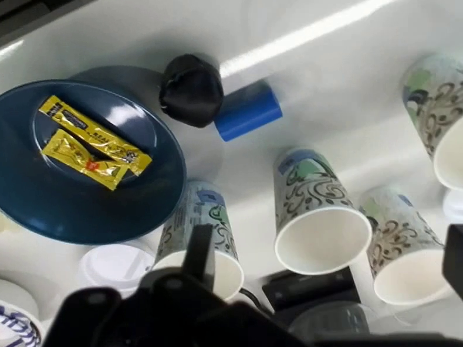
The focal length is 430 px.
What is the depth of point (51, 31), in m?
0.354
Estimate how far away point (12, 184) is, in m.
0.394
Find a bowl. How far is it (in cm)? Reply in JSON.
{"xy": [4, 187], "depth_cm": 38.7}
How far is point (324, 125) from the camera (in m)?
0.438
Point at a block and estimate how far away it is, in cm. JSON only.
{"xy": [248, 111], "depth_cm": 39.1}
